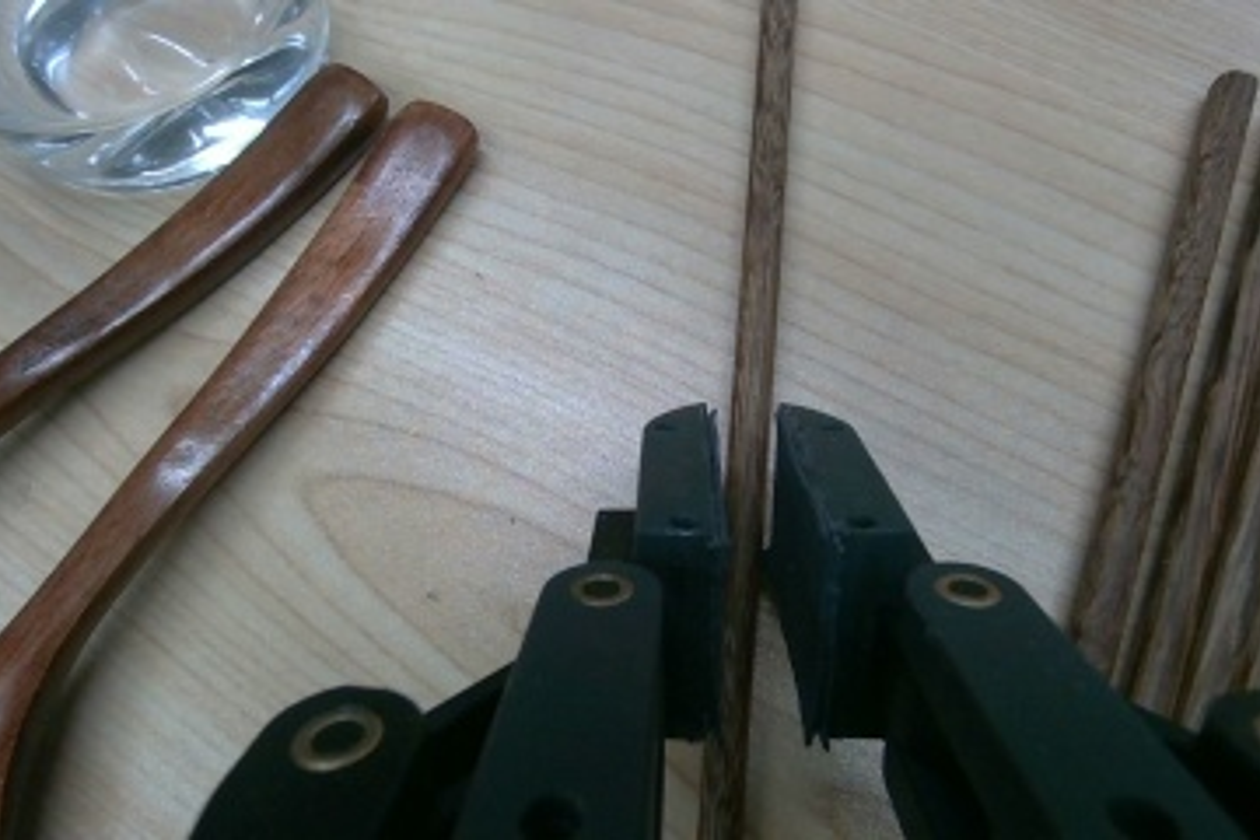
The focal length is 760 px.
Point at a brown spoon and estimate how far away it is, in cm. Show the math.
Position in the image: (243, 208)
Endpoints: (129, 254), (179, 312)
Span in the image = √((179 - 129)² + (312 - 254)²) = 77 px
True span ≈ 1.3 cm
Depth = focal length × true span / span in the image = 760 × 1.3 / 77 = 12.8 cm
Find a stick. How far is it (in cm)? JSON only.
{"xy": [1107, 572], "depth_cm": 10.7}
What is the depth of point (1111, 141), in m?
0.139
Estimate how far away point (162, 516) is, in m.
0.109
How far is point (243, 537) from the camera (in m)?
0.117
